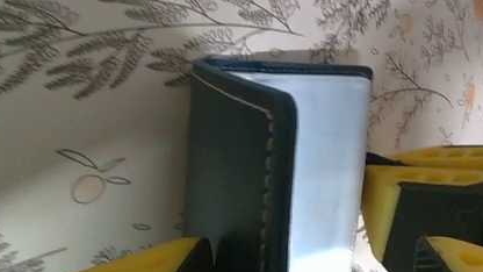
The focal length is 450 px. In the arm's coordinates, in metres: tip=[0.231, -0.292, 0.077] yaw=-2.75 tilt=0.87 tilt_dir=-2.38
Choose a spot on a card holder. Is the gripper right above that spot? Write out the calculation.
Card holder: at (276, 129)
Spot straight below the gripper: (204, 207)
Offset right in the picture ≈ -0.008 m, ignoring height (the point only appears right of the landing spot because of the viewpoint)
Offset up in the picture ≈ 0.028 m
Picture right, in the arm's axes = (cos(yaw), sin(yaw)) = (cos(-2.75), sin(-2.75)) = (-0.924, -0.382)
Picture up, in the arm's axes = (-sin(yaw), cos(yaw)) = (0.382, -0.924)
Move = offset right × picture right + offset up × picture up = -0.008 × (-0.924, -0.382) + 0.028 × (0.382, -0.924) = (0.018, -0.023) m
New position = tip + move = (0.231, -0.292) + (0.018, -0.023) = (0.249, -0.315) m
Distance to move = √(0.018² + (-0.023)²) = 0.029 m
Lined up (within 0.02 m)? 0.029 ≥ 0.02, so no
